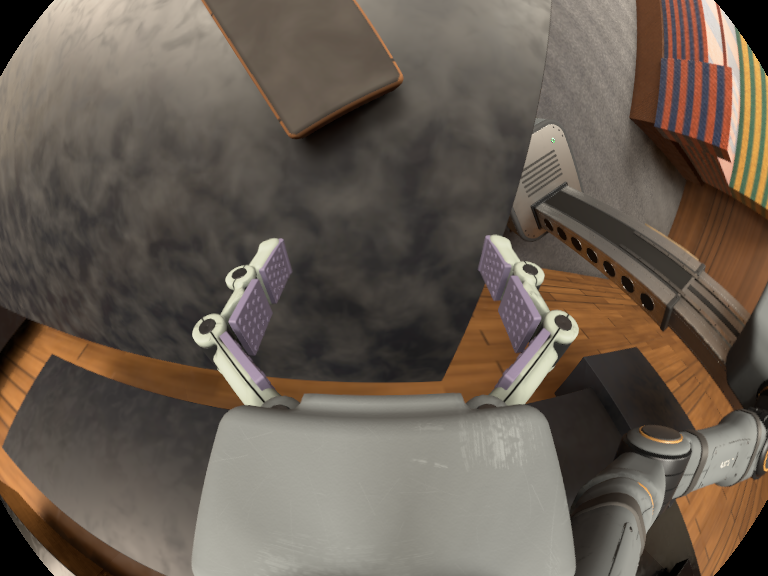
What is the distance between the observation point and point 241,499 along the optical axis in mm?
33

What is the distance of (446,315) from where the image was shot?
265 mm

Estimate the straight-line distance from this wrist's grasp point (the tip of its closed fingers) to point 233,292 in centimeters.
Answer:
7.8

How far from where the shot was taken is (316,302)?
238mm

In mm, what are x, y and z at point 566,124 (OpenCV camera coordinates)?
(934, -836, 940)

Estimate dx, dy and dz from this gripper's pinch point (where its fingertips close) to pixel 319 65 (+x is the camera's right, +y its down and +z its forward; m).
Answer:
(-0.037, -0.108, -0.028)

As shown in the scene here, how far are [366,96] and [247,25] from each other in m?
0.093

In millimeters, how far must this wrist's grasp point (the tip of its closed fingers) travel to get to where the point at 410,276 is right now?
99

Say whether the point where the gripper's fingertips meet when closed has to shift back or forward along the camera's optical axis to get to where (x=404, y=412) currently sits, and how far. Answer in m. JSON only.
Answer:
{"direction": "back", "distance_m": 0.086}

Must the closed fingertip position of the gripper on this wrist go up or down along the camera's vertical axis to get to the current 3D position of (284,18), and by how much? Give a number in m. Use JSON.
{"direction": "up", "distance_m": 0.138}

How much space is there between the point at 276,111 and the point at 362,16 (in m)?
0.079

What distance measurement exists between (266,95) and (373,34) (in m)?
0.073

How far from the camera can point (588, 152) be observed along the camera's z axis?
1022mm

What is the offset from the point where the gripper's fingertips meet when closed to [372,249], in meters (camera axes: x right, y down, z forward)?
(-0.010, -0.012, 0.076)

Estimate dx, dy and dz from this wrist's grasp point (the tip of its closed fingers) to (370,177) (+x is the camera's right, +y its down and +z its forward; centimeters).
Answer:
(-1.0, -6.2, 4.3)

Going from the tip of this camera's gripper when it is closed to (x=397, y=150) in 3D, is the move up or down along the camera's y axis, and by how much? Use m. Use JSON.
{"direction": "up", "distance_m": 0.080}

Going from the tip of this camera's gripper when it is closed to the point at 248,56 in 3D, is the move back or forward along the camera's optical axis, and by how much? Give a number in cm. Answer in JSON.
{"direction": "back", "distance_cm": 4.0}

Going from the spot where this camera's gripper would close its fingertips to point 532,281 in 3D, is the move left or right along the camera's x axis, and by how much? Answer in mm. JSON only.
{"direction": "right", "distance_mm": 63}

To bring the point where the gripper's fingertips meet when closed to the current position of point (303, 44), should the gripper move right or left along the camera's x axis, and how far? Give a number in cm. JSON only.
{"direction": "left", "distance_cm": 4.6}

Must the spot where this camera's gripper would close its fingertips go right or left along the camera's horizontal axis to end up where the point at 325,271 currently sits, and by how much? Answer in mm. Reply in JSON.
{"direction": "left", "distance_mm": 50}
